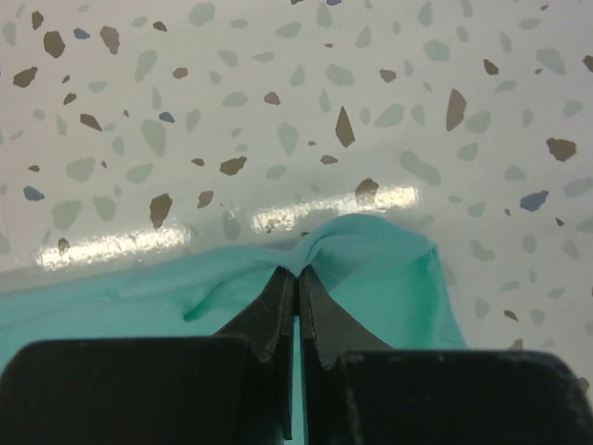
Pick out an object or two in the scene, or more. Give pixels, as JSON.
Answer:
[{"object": "cloth", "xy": [307, 253]}]

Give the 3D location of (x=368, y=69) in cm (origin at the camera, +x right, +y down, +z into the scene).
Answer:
(4.8, -10.2, 25.8)

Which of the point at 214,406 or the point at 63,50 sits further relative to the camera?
the point at 63,50

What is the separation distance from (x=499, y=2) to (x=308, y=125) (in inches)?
5.91

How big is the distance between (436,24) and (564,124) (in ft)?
0.352

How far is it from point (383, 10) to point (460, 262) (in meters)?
0.176

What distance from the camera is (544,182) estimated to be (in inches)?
9.90

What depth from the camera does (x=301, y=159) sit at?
0.259 m

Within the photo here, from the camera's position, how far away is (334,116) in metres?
0.259

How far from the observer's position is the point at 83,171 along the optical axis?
10.51 inches

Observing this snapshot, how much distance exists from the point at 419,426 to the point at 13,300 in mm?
318

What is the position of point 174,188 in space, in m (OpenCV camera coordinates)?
(-0.083, -0.023, 0.264)

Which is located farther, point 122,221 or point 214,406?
point 122,221

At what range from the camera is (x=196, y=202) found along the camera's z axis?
0.862 feet

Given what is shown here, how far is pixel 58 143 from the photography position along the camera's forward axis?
0.879 ft

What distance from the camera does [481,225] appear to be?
0.253 m

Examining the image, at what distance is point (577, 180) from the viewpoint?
0.250 meters
